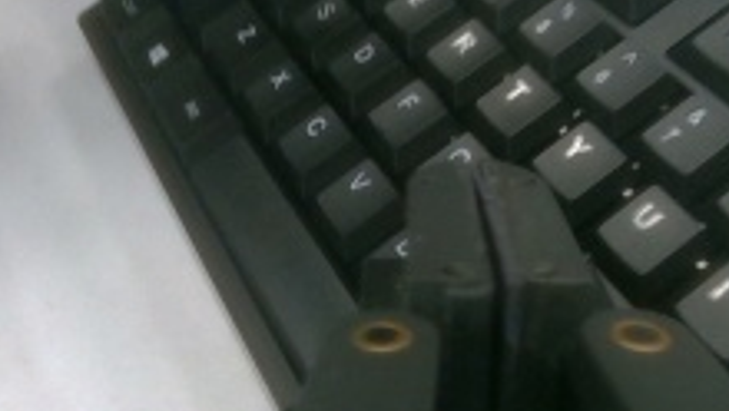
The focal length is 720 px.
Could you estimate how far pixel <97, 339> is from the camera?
17.5 centimeters, roughly.
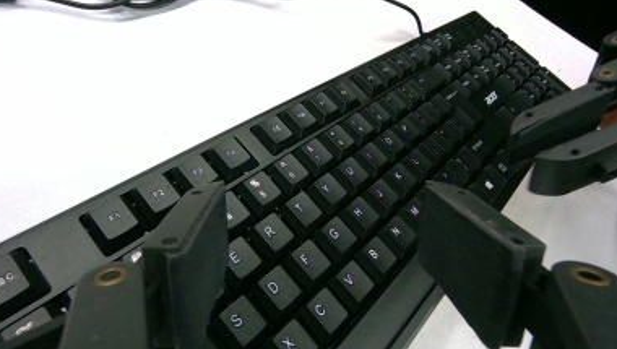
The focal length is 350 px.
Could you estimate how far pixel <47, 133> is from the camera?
16.1 centimeters, roughly.
